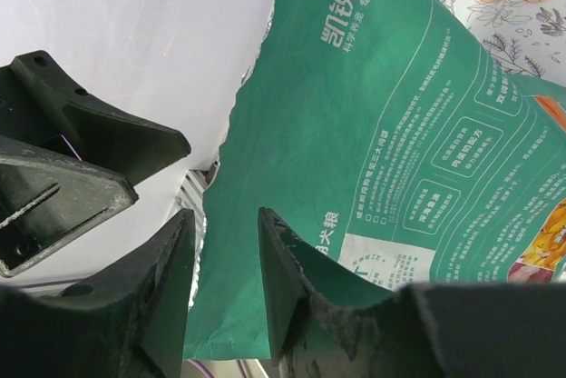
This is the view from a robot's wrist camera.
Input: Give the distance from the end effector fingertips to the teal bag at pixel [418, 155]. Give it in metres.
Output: 0.115
